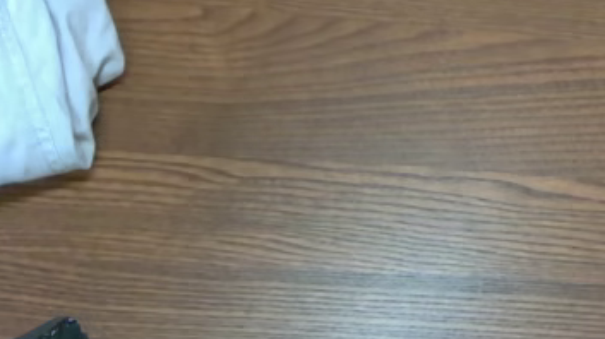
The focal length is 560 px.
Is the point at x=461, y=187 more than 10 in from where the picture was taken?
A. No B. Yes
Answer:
B. Yes
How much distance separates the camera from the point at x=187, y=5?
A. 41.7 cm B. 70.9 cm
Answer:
A. 41.7 cm
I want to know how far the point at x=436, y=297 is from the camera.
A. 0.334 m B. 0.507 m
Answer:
A. 0.334 m
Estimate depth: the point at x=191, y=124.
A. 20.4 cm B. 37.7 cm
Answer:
B. 37.7 cm
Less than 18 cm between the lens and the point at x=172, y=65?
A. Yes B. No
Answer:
B. No
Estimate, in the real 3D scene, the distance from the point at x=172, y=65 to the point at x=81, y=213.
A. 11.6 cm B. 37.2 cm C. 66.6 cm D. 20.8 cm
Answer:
A. 11.6 cm
